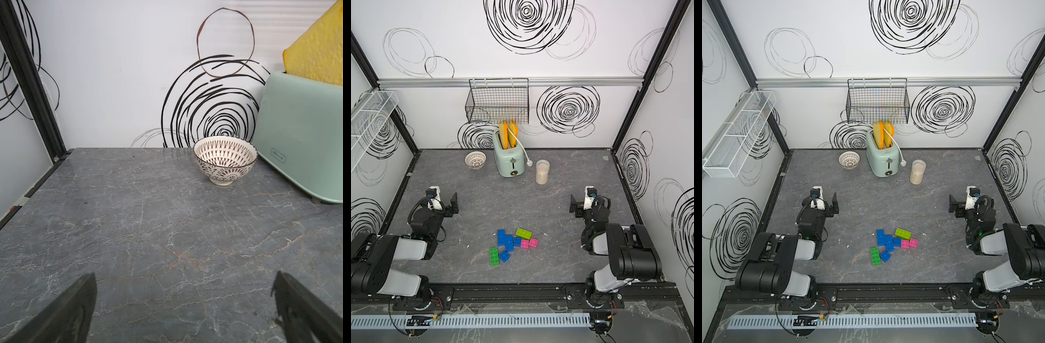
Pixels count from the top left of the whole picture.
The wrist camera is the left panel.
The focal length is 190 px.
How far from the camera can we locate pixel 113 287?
0.222 metres

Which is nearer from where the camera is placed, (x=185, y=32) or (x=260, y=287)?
(x=260, y=287)

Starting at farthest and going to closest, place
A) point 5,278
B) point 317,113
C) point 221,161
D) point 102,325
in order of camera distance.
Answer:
point 221,161 > point 317,113 > point 5,278 > point 102,325

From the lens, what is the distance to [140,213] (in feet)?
1.026

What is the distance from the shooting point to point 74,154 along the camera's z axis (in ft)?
1.561

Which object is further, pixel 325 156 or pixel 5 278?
pixel 325 156

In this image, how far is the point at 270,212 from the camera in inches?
11.69

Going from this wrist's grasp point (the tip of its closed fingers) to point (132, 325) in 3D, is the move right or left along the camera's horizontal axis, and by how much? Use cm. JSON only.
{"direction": "left", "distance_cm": 4.5}

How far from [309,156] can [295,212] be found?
0.288ft

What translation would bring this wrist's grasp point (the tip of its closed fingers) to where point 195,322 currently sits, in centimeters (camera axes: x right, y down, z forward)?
(1.8, 9.1, 9.5)

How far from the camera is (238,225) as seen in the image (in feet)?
0.919

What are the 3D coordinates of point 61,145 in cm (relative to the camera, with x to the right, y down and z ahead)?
(-28.2, -6.3, 52.0)

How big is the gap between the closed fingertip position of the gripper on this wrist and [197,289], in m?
0.142

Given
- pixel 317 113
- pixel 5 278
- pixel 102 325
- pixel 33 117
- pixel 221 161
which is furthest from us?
pixel 33 117

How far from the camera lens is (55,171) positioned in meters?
0.415

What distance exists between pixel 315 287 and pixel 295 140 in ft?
0.696

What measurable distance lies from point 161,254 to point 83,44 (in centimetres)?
42.3

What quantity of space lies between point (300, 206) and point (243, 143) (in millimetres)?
143

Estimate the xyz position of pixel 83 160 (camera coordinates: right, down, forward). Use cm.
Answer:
(-19.8, -2.3, 45.5)

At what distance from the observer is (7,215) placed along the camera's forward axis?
367 millimetres

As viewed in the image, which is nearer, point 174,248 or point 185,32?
point 174,248

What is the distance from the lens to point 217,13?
0.377 m

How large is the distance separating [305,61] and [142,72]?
12.67 inches

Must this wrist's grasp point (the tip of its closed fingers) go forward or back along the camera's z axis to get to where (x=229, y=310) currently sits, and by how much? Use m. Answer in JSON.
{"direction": "forward", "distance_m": 0.101}

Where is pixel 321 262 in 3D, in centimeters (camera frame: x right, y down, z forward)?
(19.0, 10.7, 22.7)

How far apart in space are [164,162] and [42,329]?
375 mm

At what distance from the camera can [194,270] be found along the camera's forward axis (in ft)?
0.762
